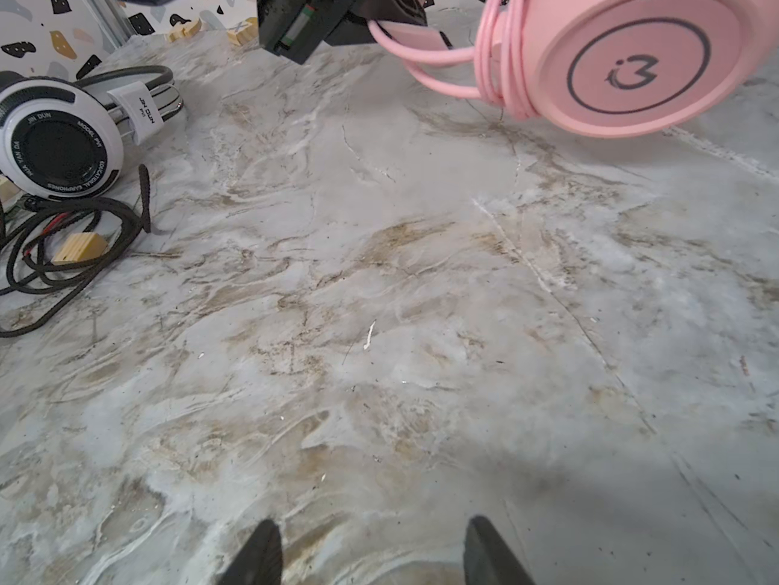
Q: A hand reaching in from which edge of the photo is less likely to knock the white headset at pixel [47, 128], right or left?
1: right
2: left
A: 1
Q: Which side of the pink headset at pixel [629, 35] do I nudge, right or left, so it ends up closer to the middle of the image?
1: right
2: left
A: 1
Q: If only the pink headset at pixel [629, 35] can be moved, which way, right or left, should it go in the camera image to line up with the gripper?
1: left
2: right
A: 1
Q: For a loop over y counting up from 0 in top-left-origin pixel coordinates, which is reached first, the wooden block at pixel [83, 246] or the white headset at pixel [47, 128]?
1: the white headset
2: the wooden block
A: 1
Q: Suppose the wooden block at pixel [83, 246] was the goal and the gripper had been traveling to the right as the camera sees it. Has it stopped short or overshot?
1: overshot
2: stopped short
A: 1
